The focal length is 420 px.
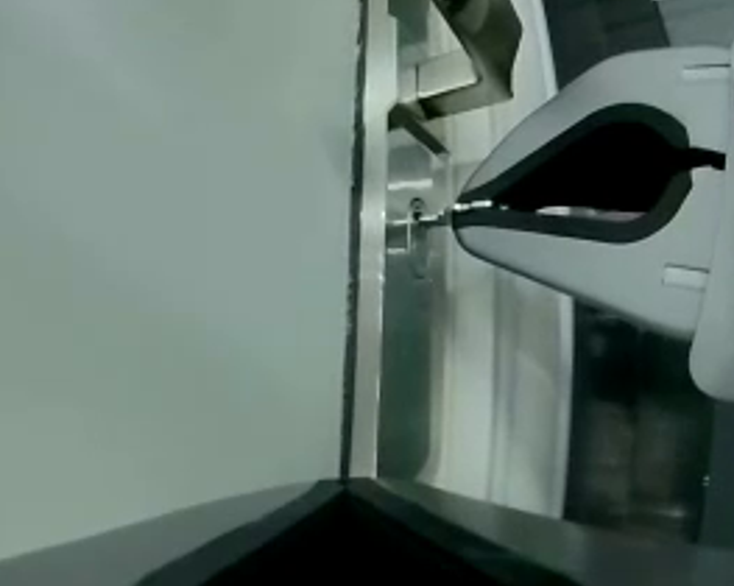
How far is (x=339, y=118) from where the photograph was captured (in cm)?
16.5

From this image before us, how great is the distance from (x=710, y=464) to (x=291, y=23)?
2.158 feet

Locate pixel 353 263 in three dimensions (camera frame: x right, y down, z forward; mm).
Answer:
(-6, -12, 168)

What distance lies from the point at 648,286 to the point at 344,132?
0.413 ft

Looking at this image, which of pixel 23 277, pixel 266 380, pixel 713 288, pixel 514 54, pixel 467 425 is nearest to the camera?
pixel 23 277

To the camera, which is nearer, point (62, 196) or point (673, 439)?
point (62, 196)

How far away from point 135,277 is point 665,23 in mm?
807

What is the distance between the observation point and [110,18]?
0.085 m

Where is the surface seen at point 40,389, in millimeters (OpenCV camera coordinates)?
(-69, 21, 75)

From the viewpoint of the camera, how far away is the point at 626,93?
0.122 meters

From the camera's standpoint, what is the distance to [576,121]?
5.37 inches

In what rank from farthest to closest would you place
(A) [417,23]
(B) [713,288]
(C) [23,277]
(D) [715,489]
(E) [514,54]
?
(D) [715,489] → (A) [417,23] → (E) [514,54] → (B) [713,288] → (C) [23,277]

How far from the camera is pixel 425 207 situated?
19.5 centimetres

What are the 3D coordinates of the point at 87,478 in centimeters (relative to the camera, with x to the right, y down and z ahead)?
(-6.4, 4.4, 8.2)

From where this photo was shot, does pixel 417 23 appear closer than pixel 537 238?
No

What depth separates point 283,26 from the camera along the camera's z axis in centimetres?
13.8

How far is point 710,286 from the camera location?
96 mm

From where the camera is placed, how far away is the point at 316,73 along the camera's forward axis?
0.503 feet

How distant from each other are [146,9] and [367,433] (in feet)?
0.530

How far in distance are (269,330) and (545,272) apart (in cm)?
9.4

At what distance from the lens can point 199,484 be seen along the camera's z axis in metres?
0.108

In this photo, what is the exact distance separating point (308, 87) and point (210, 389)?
0.115 metres
